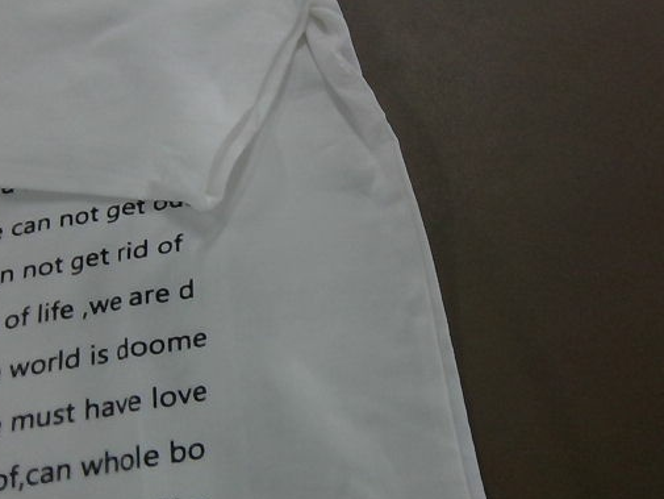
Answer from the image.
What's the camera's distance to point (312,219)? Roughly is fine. Close to 0.27m.
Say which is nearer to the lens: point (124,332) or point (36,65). Point (124,332) is closer to the camera.
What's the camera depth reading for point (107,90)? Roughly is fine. I'd estimate 0.30m.
